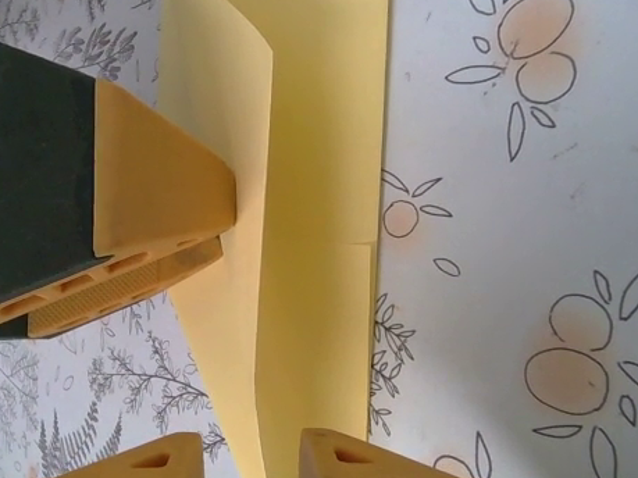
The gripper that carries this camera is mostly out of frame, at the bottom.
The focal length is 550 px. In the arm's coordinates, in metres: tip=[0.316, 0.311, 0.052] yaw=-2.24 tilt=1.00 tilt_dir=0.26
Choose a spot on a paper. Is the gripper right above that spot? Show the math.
Paper: pixel (277, 318)
Going straight down, the gripper lands at: (387, 425)
Gap right in the image ≈ -0.027 m
Gap up in the image ≈ 0.022 m
Image right, in the arm's axes = (cos(yaw), sin(yaw)) = (cos(-2.24), sin(-2.24)) = (-0.620, -0.784)
Image up, in the arm's axes = (-sin(yaw), cos(yaw)) = (0.784, -0.620)
Move = gap right * image right + gap up * image up = -0.027 * (-0.620, -0.784) + 0.022 * (0.784, -0.620) = (0.034, 0.008) m
Goal = tip + move = (0.316, 0.311) + (0.034, 0.008) = (0.350, 0.319) m
Distance to move = sqrt(0.034^2 + 0.008^2) = 0.035 m
Lined up (within 0.02 m)? 0.035 >= 0.02, so no
